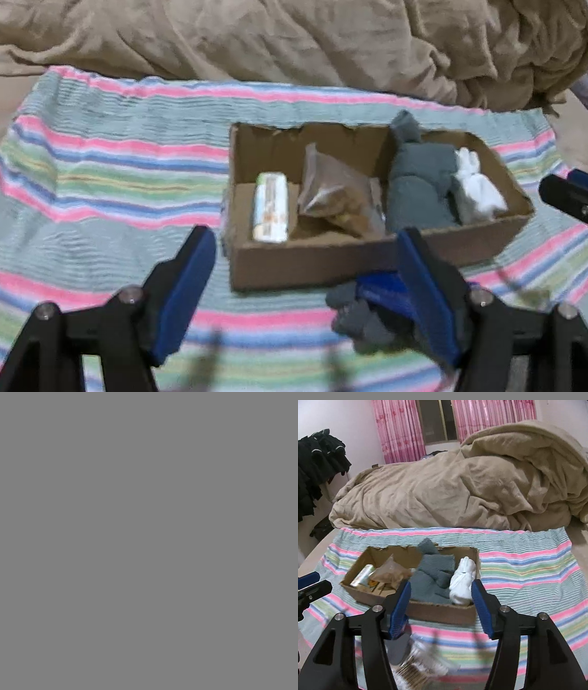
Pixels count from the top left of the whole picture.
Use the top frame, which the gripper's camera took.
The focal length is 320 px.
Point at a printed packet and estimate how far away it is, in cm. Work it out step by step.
Position in the image: (272, 206)
Endpoints: (252, 207), (289, 207)
Size in pixels = 289 - 252 = 37 px
Physical size ≈ 2.6 cm
Distance = focal length · physical size / size in pixels = 320 · 2.6 / 37 = 22.5 cm
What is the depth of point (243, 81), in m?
0.422
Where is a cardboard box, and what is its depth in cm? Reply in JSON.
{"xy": [357, 258], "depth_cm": 20.0}
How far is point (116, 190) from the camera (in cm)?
27.1
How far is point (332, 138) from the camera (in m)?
0.288
